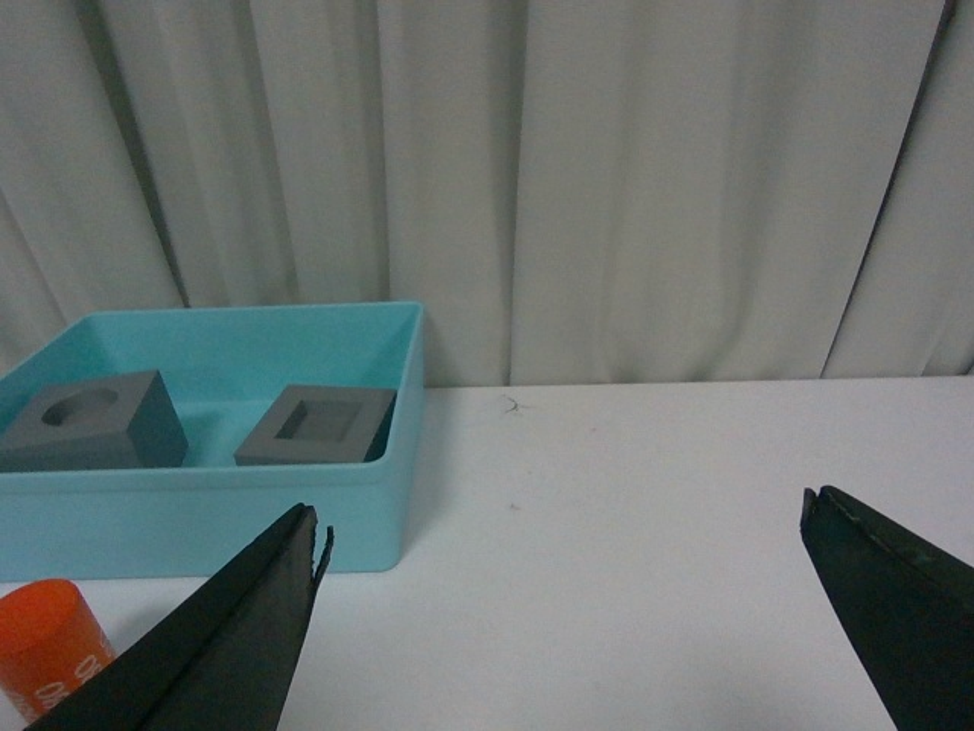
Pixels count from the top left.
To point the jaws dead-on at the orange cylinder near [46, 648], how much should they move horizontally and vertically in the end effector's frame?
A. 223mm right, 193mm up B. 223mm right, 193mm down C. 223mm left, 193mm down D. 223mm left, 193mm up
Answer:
C
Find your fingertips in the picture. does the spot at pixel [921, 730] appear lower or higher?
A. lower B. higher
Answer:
A
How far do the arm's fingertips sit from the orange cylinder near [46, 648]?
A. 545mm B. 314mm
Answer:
B
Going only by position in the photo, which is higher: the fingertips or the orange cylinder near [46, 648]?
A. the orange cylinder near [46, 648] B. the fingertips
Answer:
B
